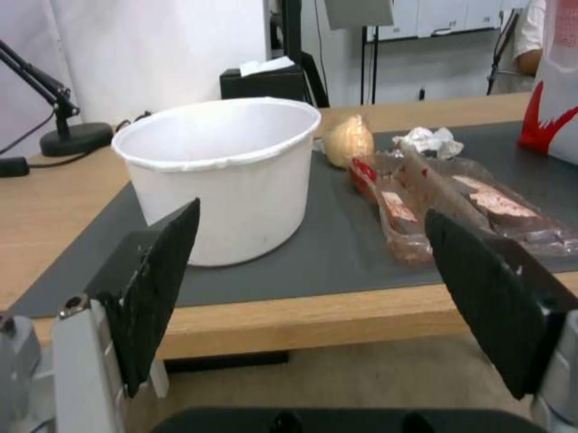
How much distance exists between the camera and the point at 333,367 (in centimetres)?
112.3

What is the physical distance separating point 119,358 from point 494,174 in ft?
1.579

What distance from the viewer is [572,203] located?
34.0 centimetres

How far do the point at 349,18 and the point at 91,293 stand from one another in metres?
2.037

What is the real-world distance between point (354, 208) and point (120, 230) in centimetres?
29.4

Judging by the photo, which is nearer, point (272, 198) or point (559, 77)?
point (272, 198)

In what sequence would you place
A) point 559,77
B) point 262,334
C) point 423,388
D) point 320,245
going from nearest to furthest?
1. point 262,334
2. point 320,245
3. point 559,77
4. point 423,388

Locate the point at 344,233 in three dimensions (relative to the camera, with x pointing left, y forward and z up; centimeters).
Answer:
(-6.3, 32.6, -1.4)

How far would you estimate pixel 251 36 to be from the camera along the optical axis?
30.20 inches

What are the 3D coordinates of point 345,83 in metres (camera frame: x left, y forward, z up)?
(-0.579, 2.916, 0.999)

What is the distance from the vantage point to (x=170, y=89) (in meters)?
0.800

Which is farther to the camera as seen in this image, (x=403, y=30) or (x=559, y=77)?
(x=403, y=30)

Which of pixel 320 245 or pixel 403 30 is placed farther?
pixel 403 30

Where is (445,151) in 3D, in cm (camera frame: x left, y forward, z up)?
(-25.0, 46.0, 7.7)

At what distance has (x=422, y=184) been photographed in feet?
1.149

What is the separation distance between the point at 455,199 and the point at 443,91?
314.2 cm

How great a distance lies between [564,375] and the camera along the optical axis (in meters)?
0.067

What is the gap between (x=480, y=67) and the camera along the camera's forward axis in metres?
2.895

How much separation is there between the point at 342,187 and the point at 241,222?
0.190m

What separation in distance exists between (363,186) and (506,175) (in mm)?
212

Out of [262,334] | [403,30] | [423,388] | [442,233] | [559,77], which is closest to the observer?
[442,233]

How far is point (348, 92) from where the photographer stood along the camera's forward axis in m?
2.949

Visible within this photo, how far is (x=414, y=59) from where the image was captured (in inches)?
112.19
